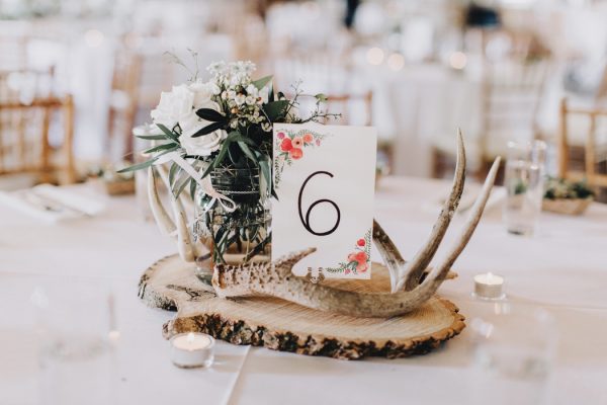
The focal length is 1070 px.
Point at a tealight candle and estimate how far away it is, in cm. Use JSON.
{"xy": [192, 349], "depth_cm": 104.2}
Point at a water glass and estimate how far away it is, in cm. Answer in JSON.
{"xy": [524, 185], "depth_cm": 149.7}
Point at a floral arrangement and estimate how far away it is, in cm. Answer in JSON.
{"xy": [224, 136], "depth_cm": 112.5}
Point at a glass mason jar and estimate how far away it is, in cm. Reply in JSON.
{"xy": [235, 224], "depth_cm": 116.7}
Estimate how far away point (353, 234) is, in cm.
116.6
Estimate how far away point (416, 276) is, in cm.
117.1
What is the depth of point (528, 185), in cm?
149.5
